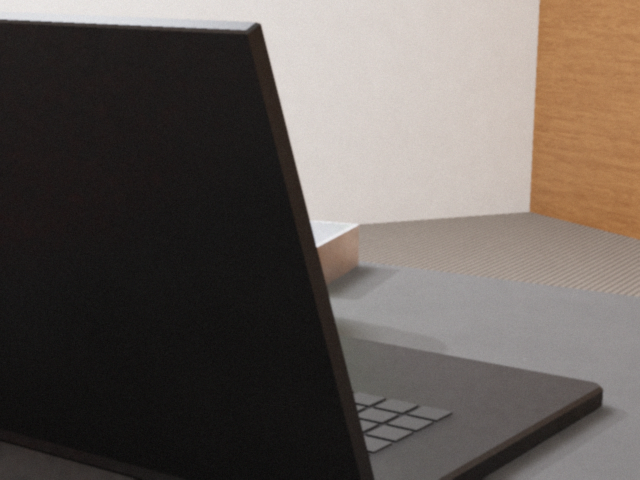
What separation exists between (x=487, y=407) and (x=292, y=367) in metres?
0.200

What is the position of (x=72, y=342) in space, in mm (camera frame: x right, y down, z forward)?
(-104, 43, 586)

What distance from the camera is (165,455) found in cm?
59.5

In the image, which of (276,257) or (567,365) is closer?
(276,257)

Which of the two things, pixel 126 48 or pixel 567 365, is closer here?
pixel 126 48

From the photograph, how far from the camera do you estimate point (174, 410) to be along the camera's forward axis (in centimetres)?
57.3

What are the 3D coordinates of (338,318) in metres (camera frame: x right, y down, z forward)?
(0.012, 0.052, 0.917)

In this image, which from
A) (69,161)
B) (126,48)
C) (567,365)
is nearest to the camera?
(126,48)

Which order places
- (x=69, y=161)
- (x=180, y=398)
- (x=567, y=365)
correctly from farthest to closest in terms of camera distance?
(x=567, y=365) → (x=180, y=398) → (x=69, y=161)

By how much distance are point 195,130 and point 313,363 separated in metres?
0.098

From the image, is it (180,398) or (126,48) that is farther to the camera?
(180,398)

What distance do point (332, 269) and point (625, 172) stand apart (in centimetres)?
396.5

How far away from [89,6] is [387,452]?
3.931m

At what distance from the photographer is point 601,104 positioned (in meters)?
4.930

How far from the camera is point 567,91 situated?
16.706ft

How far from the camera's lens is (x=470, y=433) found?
0.651 m

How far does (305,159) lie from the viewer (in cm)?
484.8

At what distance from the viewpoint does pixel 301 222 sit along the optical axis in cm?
47.7

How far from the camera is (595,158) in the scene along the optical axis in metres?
4.979

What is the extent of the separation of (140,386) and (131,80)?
5.95 inches

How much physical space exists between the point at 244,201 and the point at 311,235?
1.02 inches

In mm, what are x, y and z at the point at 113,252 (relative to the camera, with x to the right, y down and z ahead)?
(-79, 5, 537)

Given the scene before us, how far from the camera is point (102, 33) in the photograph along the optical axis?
0.474m
